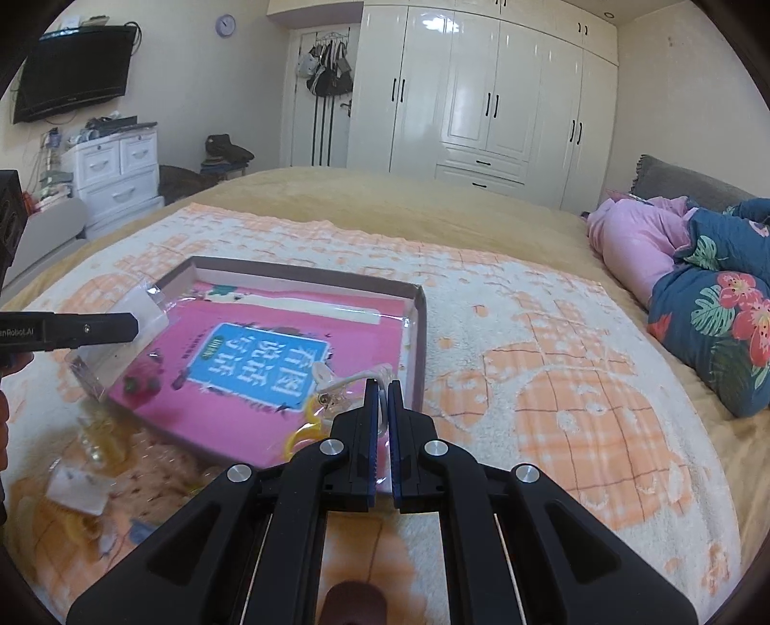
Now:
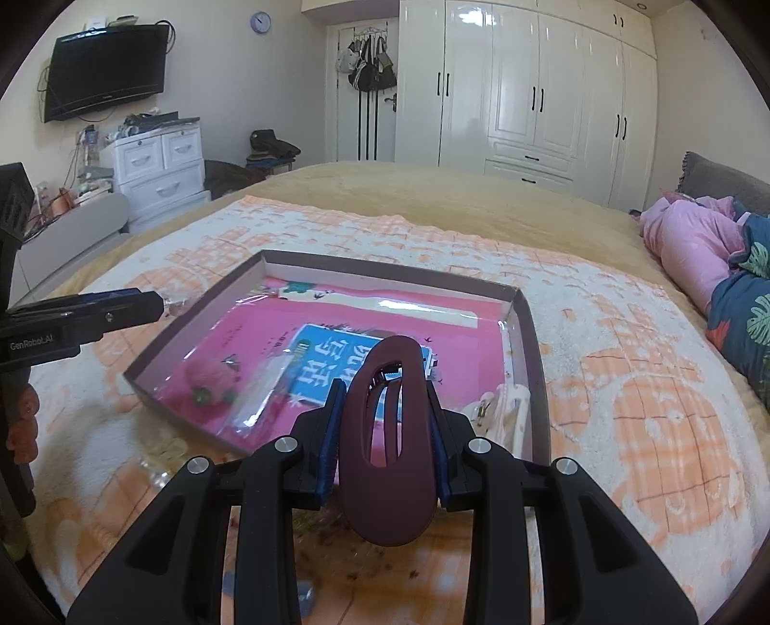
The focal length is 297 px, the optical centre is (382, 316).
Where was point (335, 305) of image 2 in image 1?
[251, 305]
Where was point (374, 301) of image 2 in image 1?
[286, 301]
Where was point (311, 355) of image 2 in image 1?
[222, 349]
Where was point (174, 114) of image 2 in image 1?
[133, 118]
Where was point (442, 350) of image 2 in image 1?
[340, 344]
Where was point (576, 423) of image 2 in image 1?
[470, 414]
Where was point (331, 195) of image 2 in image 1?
[271, 202]
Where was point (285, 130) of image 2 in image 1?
[241, 134]
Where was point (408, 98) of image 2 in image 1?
[362, 104]
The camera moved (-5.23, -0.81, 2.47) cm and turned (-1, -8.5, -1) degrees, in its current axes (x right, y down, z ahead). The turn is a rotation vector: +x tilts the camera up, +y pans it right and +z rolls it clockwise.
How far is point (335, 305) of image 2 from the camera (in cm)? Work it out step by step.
In image 1: (251, 305)
Lens distortion: too large to triangulate
Depth by eye ≈ 30.9 cm
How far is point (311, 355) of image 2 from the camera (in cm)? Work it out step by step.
In image 1: (222, 349)
Lens distortion: too large to triangulate
Depth by eye ≈ 24.5 cm
